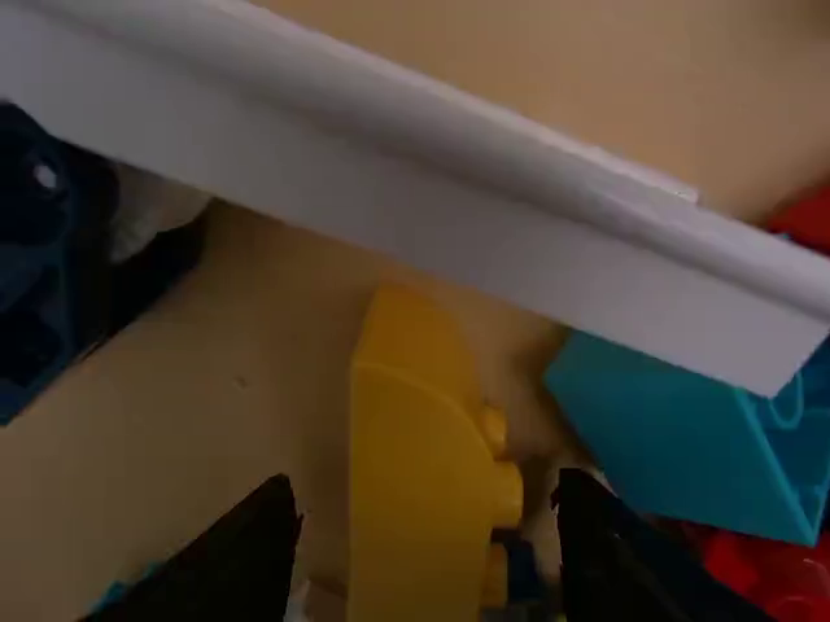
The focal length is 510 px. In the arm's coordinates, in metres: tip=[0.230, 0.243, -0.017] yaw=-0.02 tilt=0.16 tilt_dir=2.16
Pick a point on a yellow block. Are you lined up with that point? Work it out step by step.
Yellow block: at (409, 480)
Spot straight below the gripper: (428, 499)
Error right in the picture ≈ 0.000 m
Error up in the picture ≈ 0.021 m
Picture right, in the arm's axes = (cos(yaw), sin(yaw)) = (cos(-0.02), sin(-0.02)) = (1.000, -0.020)
Picture up, in the arm's axes = (-sin(yaw), cos(yaw)) = (0.020, 1.000)
Move = error right × picture right + error up × picture up = 0.000 × (1.000, -0.020) + 0.021 × (0.020, 1.000) = (0.000, 0.021) m
Target = tip + move = (0.230, 0.243) + (0.000, 0.021) = (0.230, 0.264) m
Distance to move = √(0.000² + 0.021²) = 0.021 m
Lined up (within 0.02 m)? 0.021 ≥ 0.02, so no
